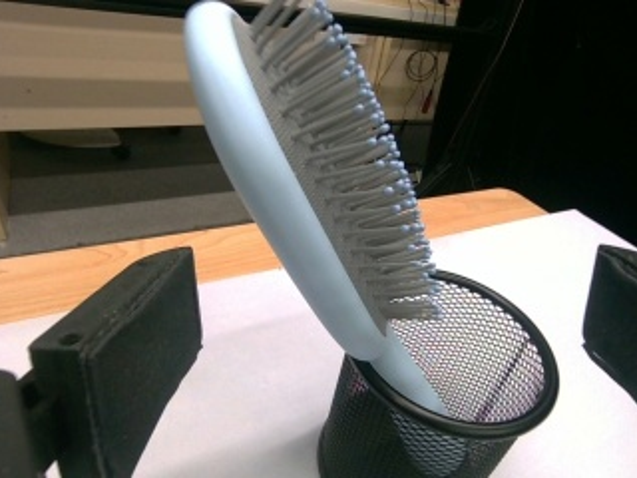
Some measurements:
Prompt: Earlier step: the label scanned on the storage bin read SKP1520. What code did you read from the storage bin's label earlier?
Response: It was SKP1520.

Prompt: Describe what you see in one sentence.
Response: A light blue hairbrush with grey bristles leans in a black mesh cup on a white surface, with dark gripper fingers on either side.

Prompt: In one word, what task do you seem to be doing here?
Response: Grasping

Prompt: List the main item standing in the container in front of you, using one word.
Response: Hairbrush

Prompt: distance from camera to the point at (x=562, y=170) in inches?
Response: roughly 51.8 inches

